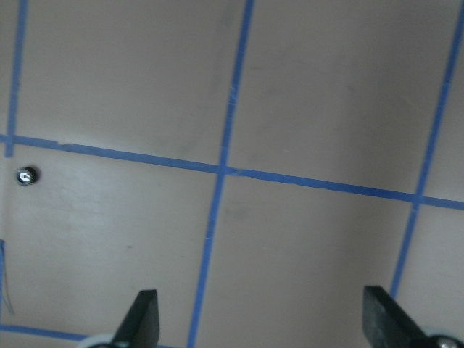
The horizontal offset in the image from the tool tip to the blue tape near [25, 11] is 0.241 m to the left.
Measured in the wrist cam image, the blue tape near [25, 11]'s vertical distance from the end effector's aim line is 0.212 m up.
Counting only the direction the gripper points, the blue tape near [25, 11] is ahead of the jaw tips by 0.231 m.
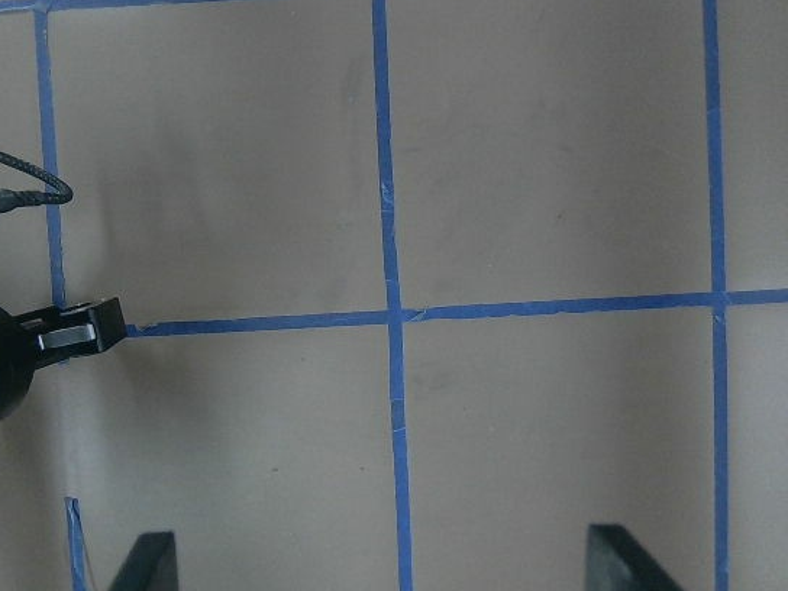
The horizontal offset in the image from the tool tip to the blue tape near [74, 525] is 0.203 m to the left.
Counting only the direction the gripper points, the blue tape near [74, 525] is ahead of the jaw tips by 0.332 m.
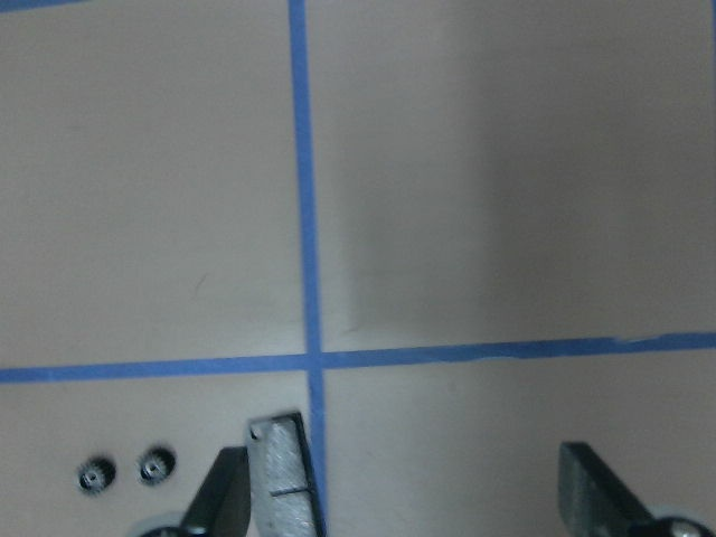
The horizontal offset in the image from the tool tip to the dark toothed bearing gear near [95, 474] is 0.179 m to the left.
Counting only the direction the gripper points, the dark toothed bearing gear near [95, 474] is ahead of the jaw tips by 0.152 m.
